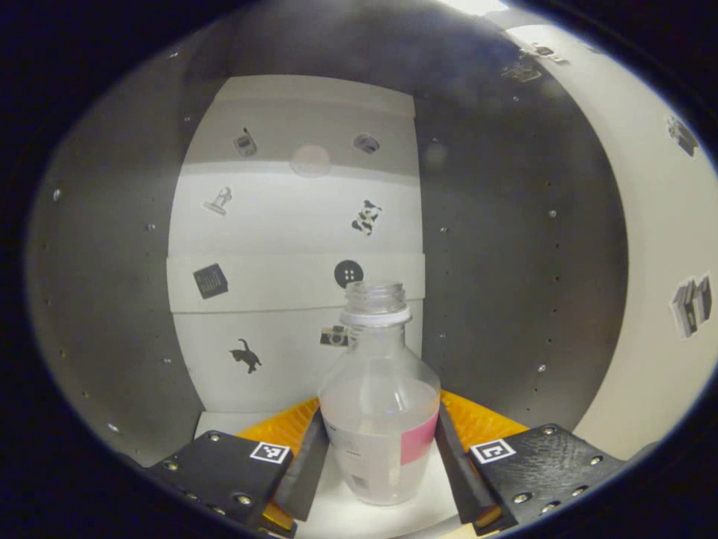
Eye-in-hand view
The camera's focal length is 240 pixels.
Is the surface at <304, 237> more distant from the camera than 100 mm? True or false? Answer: True
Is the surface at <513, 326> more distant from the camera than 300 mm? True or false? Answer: False
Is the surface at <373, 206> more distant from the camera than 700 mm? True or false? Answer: False
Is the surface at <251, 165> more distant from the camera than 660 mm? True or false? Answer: False
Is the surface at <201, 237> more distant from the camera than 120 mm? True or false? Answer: True
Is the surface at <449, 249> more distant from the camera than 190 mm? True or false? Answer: True
